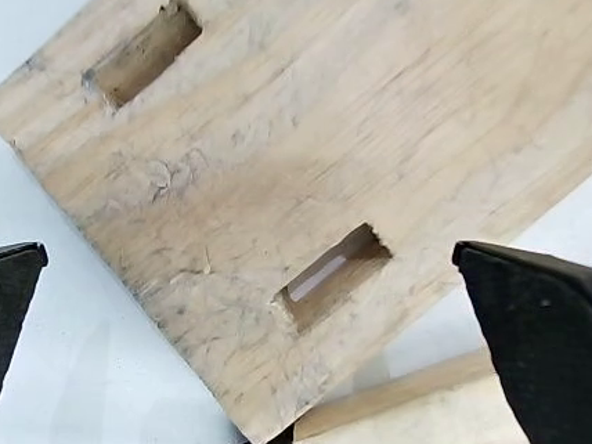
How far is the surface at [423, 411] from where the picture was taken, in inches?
4.9 in
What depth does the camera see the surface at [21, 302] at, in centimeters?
8.4 cm
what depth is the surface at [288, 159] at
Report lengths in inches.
4.5 in
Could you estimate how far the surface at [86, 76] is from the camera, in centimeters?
11.6 cm
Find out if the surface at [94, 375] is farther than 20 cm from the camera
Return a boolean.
False
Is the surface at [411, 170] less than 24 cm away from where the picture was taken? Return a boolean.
True
